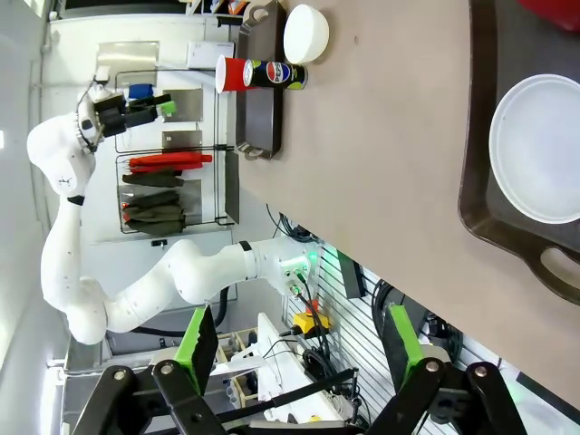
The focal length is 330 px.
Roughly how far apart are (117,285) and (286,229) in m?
3.79

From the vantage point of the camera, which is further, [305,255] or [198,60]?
[198,60]

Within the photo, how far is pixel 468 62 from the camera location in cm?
29.1

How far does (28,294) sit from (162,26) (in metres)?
3.25

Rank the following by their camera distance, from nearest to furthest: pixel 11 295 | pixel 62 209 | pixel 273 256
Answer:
pixel 62 209 → pixel 273 256 → pixel 11 295

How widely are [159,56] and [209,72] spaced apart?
0.63 meters

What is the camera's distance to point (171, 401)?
3.35 inches

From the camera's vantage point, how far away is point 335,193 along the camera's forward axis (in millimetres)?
565

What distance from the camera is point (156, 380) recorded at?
0.10 m

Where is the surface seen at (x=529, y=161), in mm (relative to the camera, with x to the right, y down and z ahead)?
(215, -57, 237)

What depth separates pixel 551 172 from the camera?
0.23 meters

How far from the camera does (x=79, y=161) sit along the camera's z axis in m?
0.58

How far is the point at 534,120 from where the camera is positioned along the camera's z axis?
0.23 m

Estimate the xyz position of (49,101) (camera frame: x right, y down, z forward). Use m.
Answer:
(-2.718, -1.391, 2.794)

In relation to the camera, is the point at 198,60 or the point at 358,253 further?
the point at 198,60

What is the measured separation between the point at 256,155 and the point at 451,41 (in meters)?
0.61

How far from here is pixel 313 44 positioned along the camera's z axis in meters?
0.48

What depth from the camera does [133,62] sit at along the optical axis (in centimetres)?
305.7

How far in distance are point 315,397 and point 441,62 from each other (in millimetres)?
912

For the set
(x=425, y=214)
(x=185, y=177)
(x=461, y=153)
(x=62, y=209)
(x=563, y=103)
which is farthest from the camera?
(x=185, y=177)

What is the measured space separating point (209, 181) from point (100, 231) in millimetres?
1537

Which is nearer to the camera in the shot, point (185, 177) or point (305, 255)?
point (305, 255)

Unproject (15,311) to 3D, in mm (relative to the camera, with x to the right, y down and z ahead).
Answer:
(-2630, 828, 2263)
